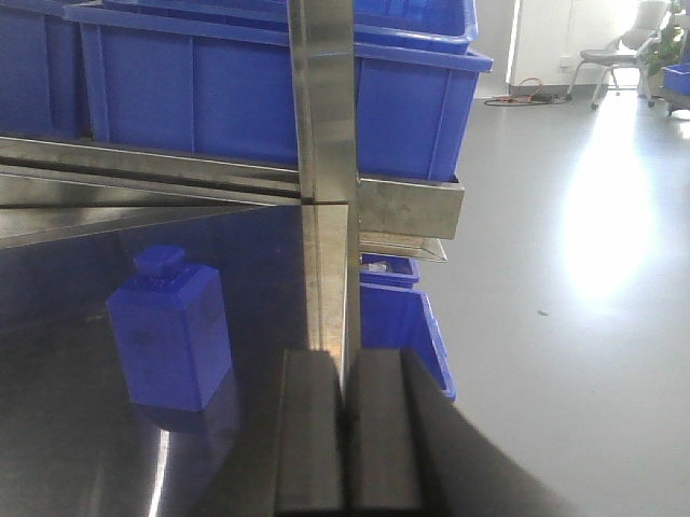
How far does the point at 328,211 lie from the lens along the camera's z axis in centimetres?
55.8

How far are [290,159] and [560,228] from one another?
1.98 m

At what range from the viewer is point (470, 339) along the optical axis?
1.62 m

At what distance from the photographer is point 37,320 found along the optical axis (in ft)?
1.24

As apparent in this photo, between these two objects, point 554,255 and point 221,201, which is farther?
point 554,255

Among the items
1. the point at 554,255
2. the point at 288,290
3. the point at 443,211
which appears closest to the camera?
the point at 288,290

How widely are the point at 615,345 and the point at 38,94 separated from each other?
156.6 cm

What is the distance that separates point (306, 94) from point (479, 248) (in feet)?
5.80

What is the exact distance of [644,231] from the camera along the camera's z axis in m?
2.27

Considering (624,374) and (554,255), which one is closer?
(624,374)

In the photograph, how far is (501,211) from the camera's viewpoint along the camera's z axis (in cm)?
254.8

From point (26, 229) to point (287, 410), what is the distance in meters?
0.53

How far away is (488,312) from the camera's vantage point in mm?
1749

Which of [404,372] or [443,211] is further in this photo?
[443,211]

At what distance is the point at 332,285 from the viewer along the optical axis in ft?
1.36

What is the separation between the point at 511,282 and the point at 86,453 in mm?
1806

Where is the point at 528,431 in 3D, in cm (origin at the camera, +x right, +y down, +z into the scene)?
(44.4, 45.6, 128.2)

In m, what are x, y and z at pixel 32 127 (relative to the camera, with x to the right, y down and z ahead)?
(-0.389, -0.143, 0.674)

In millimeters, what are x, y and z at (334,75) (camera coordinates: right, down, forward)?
(-8, -164, 528)

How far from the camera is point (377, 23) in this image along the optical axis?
0.86 meters

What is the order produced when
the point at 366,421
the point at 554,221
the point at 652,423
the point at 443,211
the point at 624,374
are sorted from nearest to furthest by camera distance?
the point at 366,421
the point at 443,211
the point at 652,423
the point at 624,374
the point at 554,221

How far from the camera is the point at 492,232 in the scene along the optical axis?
91.87 inches

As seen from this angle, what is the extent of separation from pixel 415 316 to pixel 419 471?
1043mm
